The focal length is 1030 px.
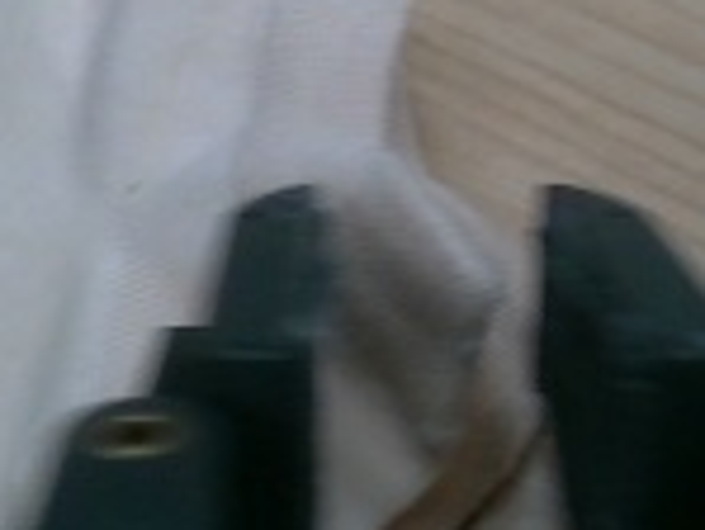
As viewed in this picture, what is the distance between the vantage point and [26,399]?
4.29 inches

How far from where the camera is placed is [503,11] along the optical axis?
0.506 ft

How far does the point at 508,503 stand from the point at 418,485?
1.3cm

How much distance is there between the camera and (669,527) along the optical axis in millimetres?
76

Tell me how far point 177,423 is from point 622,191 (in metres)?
0.083

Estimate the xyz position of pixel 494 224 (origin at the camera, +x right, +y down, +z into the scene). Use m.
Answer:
(0.018, -0.005, 0.133)

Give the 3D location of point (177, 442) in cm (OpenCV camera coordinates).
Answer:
(-1.2, 1.2, 6.8)

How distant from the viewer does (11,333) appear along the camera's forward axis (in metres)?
0.115

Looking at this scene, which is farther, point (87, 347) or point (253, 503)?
point (87, 347)

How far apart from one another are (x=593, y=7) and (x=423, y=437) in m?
0.081

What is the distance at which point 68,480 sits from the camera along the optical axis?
0.065 metres

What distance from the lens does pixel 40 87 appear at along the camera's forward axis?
0.143 metres

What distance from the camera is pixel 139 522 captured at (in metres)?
0.062

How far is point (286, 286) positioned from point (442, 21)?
8.7 cm

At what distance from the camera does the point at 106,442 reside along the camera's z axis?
0.069 metres

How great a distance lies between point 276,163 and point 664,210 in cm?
5.2

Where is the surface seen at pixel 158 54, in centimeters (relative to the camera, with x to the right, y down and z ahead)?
(-2.5, -2.8, 13.3)

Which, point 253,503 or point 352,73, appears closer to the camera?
point 253,503

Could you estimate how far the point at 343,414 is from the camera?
0.316 ft

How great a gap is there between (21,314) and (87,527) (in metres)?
0.059
